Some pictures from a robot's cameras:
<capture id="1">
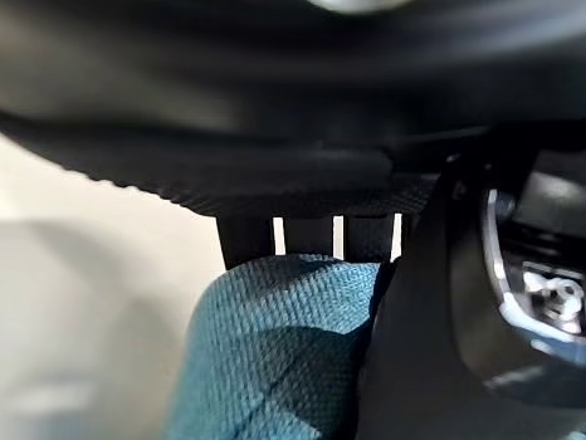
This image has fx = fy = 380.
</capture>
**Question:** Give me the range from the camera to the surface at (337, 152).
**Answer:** About 6.4 centimetres.

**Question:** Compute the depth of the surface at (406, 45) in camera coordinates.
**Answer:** About 4.9 centimetres.

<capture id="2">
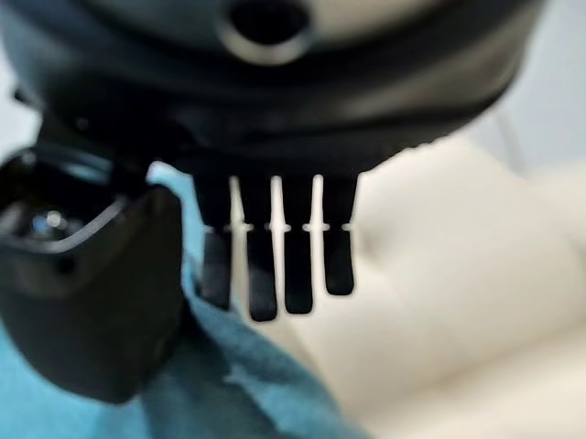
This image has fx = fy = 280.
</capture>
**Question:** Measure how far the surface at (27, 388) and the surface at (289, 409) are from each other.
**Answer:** About 10.0 centimetres.

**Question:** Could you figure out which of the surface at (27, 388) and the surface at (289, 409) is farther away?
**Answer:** The surface at (27, 388).

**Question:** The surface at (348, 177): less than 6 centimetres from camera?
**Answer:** No.

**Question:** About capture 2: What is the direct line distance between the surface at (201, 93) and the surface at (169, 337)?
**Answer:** About 6.8 centimetres.

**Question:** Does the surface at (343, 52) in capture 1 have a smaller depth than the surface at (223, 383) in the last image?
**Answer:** Yes.

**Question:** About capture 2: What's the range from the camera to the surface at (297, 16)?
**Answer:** About 3.8 centimetres.

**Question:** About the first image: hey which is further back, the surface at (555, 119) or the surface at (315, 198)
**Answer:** The surface at (315, 198).

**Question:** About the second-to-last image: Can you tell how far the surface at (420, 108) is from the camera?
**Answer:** About 5.5 centimetres.

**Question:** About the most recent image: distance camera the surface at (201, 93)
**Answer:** About 4.5 centimetres.

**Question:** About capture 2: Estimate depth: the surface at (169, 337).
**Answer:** About 8.1 centimetres.

